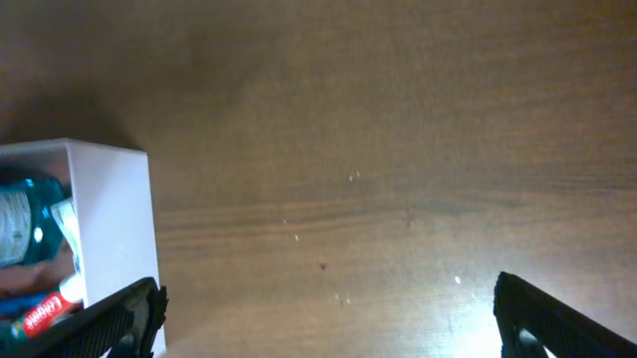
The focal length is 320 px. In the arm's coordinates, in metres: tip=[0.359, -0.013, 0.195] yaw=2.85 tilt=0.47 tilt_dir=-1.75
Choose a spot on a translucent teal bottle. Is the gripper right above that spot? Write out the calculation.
Translucent teal bottle: pixel (32, 237)
Where the gripper would land: (328, 225)
Error right in the picture ≈ -0.255 m
Error up in the picture ≈ -0.011 m
Picture right, in the arm's axes = (cos(yaw), sin(yaw)) = (cos(2.85), sin(2.85)) = (-0.958, 0.287)
Picture up, in the arm's axes = (-sin(yaw), cos(yaw)) = (-0.287, -0.958)
Move = error right × picture right + error up × picture up = -0.255 × (-0.958, 0.287) + (-0.011) × (-0.287, -0.958) = (0.247, -0.063) m
Target = tip + move = (0.359, -0.013) + (0.247, -0.063) = (0.606, -0.076) m
Length of the move = √(0.247² + (-0.063)²) = 0.255 m
Lined up (within 0.02 m)? 0.255 ≥ 0.02, so no
